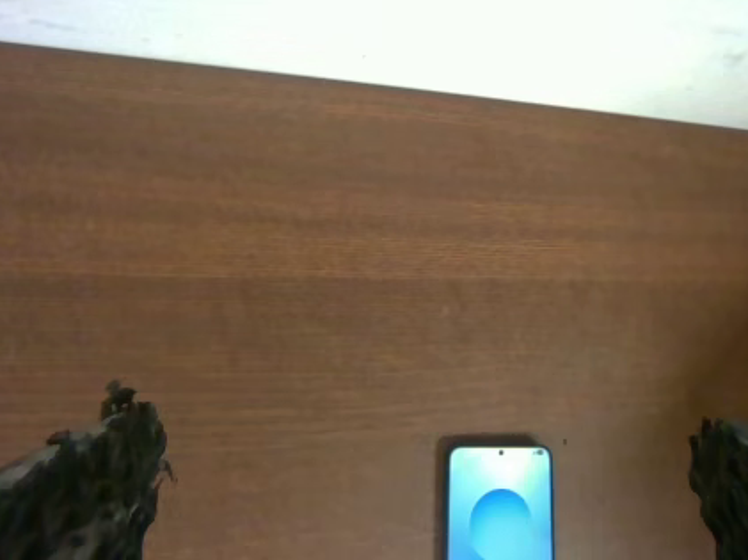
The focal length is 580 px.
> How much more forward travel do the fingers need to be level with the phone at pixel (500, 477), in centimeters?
20.4 centimeters from the fingertips.
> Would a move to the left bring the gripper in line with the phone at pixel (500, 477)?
No.
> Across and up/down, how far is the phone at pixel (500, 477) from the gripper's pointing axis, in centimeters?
Shift 4.0 centimeters to the right and 23.8 centimeters down.
